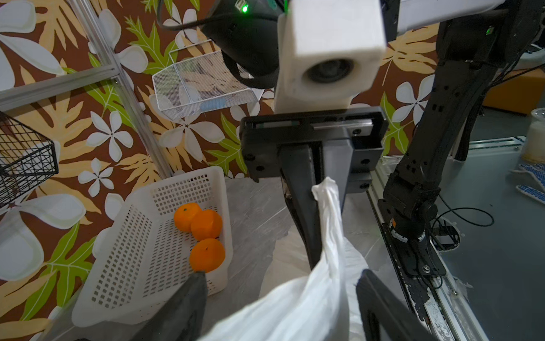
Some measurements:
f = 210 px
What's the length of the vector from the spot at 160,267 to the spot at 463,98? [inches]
about 26.3 inches
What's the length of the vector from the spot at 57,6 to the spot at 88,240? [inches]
about 21.8 inches
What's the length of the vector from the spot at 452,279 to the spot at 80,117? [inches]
about 36.1 inches
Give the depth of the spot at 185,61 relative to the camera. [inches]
about 24.4 inches
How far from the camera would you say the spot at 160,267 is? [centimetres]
about 51.5 centimetres
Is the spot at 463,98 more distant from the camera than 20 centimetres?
yes
